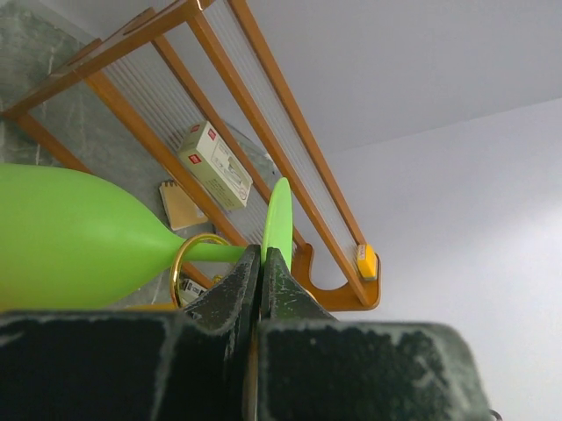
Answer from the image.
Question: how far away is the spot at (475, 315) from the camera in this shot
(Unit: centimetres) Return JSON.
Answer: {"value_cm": 73.0}

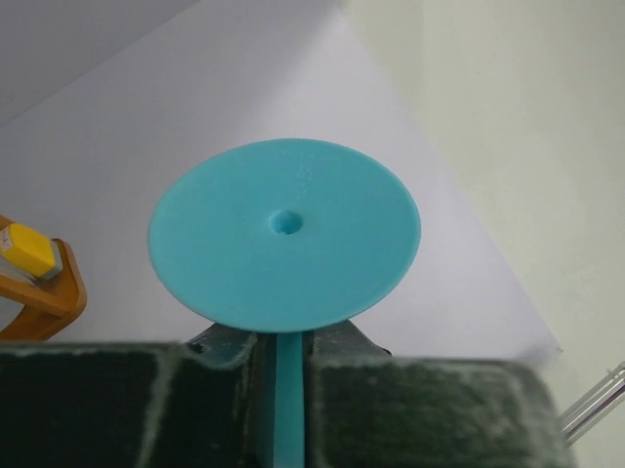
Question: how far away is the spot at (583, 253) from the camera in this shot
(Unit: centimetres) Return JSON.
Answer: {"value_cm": 81.6}

